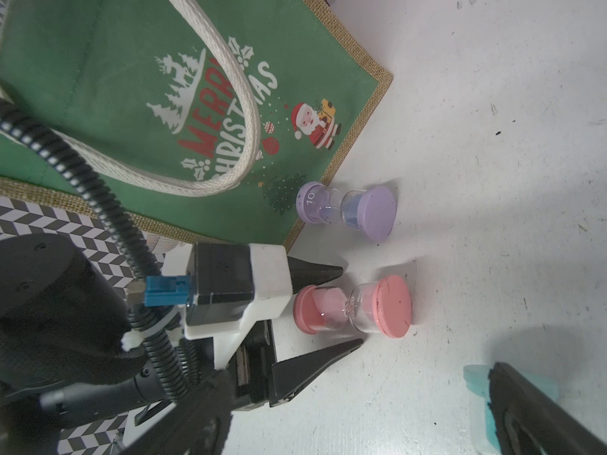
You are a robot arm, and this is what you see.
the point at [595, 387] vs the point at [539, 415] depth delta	5.4 centimeters
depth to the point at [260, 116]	24.8 centimeters
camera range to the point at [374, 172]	26.2 centimeters
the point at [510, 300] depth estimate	14.3 centimeters
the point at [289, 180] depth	30.1 centimeters
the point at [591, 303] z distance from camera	11.6 centimeters
